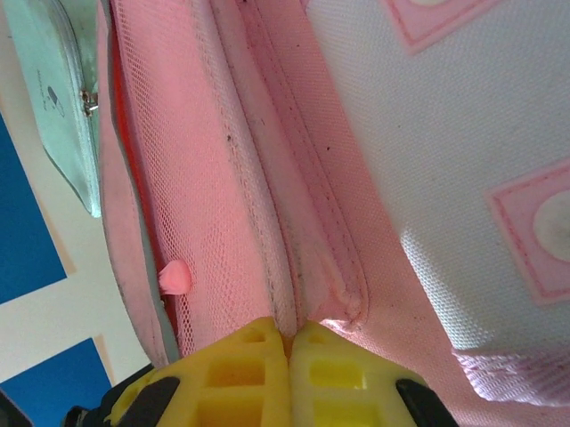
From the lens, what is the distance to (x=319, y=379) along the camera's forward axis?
7.0 centimetres

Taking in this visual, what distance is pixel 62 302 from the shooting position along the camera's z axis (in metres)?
0.594

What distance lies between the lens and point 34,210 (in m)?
0.545

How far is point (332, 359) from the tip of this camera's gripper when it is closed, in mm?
24

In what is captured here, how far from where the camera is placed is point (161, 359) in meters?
0.139

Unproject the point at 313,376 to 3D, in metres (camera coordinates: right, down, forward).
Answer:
(0.006, 0.032, 0.068)

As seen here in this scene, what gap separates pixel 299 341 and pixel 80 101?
0.359m

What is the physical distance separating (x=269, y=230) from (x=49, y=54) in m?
0.379

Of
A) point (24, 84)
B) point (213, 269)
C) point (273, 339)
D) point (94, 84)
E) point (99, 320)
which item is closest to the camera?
point (273, 339)

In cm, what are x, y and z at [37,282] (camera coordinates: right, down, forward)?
(-39.9, 11.2, 56.3)

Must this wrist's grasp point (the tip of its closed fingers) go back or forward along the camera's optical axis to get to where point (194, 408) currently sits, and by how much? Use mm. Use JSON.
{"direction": "back", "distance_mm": 37}

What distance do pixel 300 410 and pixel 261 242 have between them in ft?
0.145

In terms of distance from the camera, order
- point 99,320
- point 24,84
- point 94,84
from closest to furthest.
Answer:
point 94,84
point 24,84
point 99,320

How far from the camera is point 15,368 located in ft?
1.842

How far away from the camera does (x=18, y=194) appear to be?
0.529m

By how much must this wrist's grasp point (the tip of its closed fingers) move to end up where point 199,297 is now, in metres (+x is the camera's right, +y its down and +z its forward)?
(-0.030, -0.004, 0.028)

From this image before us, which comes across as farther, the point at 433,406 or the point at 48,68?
the point at 48,68

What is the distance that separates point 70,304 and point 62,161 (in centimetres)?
26.7

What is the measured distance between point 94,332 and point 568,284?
2.377ft

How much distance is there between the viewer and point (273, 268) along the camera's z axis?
88 mm

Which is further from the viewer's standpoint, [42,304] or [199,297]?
[42,304]

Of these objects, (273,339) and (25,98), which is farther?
(25,98)

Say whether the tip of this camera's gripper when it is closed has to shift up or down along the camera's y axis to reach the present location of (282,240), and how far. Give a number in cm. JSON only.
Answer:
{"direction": "up", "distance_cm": 2.6}

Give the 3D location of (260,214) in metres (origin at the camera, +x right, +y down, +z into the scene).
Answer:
(-0.006, 0.000, 0.093)

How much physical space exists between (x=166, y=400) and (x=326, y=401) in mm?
26

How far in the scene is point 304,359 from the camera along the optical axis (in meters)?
0.070

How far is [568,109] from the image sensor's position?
73 millimetres
